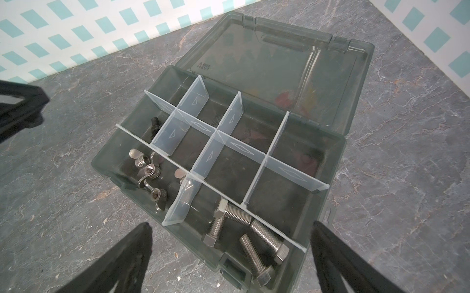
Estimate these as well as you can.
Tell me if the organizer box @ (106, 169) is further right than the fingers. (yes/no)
No
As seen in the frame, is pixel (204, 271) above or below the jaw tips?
Below
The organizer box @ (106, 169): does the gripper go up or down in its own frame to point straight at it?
Down
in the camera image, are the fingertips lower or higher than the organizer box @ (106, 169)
Lower
